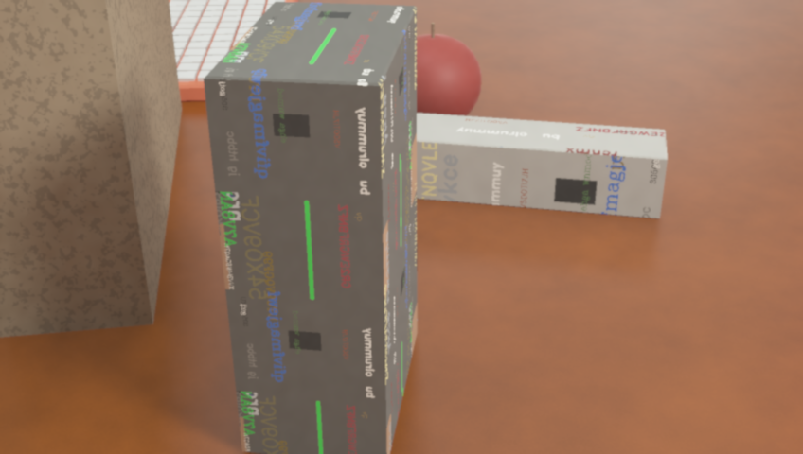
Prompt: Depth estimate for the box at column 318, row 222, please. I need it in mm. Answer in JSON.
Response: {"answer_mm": 363}

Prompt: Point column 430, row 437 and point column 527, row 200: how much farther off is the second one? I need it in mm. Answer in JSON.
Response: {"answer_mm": 186}

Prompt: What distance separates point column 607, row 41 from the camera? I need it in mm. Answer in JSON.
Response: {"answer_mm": 911}

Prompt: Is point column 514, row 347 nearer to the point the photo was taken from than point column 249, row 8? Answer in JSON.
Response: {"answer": true}

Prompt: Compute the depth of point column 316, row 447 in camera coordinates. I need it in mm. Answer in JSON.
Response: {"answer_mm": 412}

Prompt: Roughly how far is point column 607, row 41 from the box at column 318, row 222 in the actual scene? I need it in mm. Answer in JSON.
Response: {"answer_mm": 613}

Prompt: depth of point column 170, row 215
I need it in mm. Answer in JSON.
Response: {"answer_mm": 612}

